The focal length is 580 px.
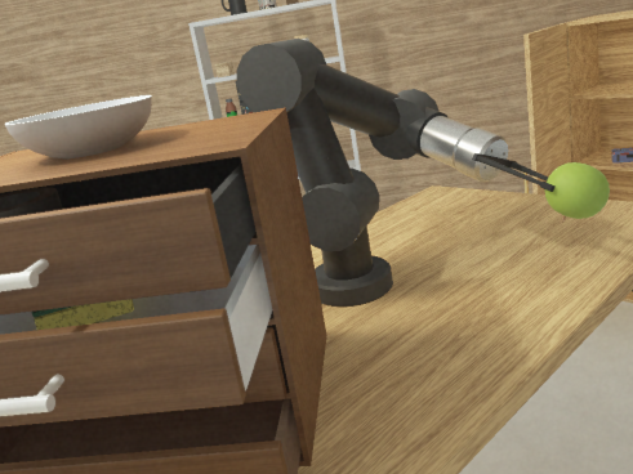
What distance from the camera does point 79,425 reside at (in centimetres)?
71.4

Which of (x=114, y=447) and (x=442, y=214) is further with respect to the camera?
(x=442, y=214)

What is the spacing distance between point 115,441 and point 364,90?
610mm

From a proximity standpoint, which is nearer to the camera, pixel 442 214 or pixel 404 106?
pixel 404 106

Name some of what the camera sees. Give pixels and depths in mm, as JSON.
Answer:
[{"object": "bowl", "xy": [83, 128], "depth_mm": 569}]

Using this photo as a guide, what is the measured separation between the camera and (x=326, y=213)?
0.88m

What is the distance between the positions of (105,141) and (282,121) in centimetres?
21.0

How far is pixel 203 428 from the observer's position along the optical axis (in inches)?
26.33

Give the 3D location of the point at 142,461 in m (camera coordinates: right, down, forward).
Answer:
(-0.155, 0.200, 0.524)

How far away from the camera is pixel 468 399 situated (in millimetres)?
652

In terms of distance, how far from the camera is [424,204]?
4.415ft

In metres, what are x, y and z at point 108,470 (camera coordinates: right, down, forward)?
(-0.187, 0.211, 0.530)

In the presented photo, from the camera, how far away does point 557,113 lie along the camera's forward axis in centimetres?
186.9

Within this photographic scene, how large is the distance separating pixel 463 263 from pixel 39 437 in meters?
0.68

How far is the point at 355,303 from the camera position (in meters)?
0.91

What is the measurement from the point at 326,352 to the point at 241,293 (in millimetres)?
364

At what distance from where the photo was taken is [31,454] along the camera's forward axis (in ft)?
2.22
